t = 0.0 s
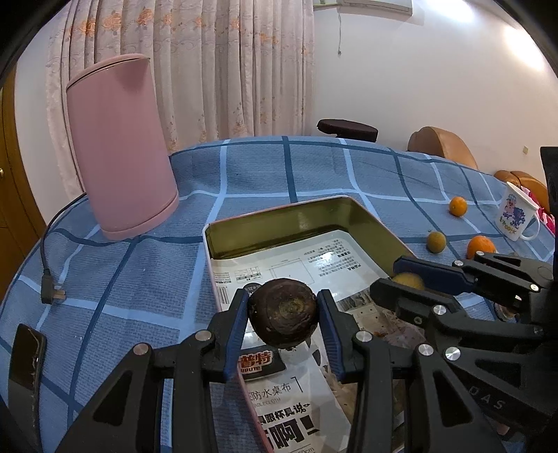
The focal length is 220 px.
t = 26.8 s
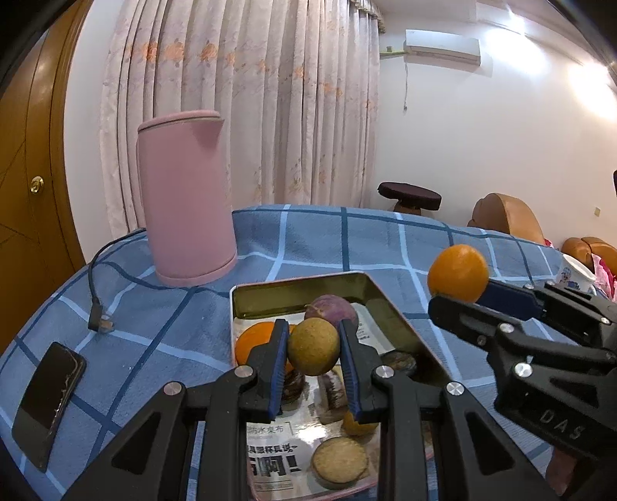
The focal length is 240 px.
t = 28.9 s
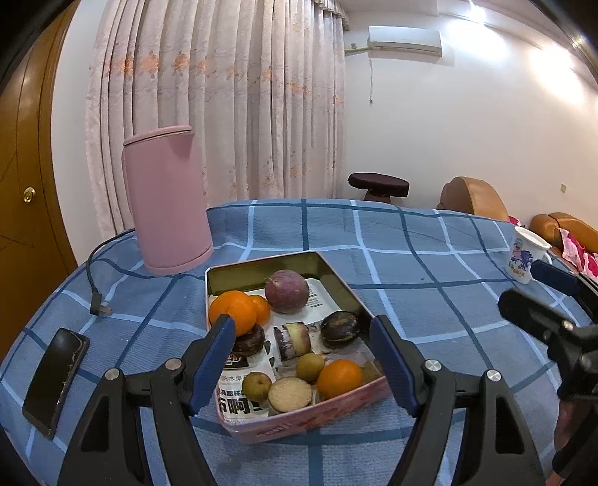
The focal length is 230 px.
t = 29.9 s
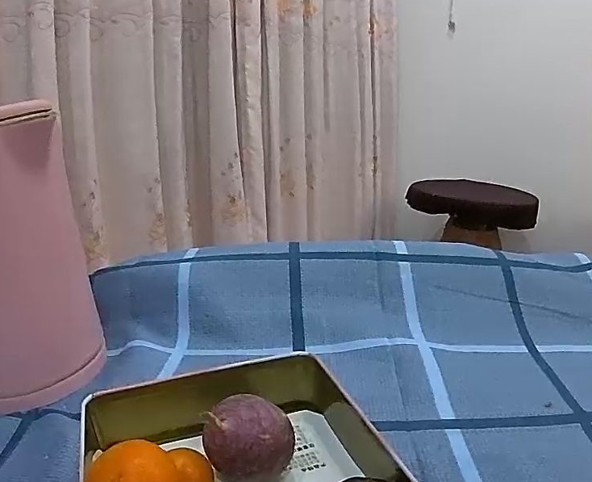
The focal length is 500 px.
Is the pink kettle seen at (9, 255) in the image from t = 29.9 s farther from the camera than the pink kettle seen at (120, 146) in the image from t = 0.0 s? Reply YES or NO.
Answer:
YES
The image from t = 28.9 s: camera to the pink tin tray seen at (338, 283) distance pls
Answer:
26.2 cm
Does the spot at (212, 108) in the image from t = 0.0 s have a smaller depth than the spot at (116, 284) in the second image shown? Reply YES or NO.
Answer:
NO
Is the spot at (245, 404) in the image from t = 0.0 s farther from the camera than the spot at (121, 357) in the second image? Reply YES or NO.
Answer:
NO
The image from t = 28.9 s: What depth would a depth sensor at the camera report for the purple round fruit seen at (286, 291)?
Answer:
24.4 cm
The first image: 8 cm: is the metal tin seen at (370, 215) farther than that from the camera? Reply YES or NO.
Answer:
YES
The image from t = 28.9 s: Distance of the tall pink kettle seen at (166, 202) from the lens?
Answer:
29.0 cm
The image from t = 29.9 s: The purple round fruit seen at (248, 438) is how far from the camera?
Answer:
23.6 cm
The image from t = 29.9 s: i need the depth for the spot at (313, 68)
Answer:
196.2 cm
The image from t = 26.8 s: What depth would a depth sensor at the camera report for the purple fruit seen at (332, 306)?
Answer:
20.4 cm
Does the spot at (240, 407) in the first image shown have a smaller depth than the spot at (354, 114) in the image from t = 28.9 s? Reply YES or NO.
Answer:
YES
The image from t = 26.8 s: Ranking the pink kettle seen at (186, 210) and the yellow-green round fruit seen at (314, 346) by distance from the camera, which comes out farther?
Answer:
the pink kettle
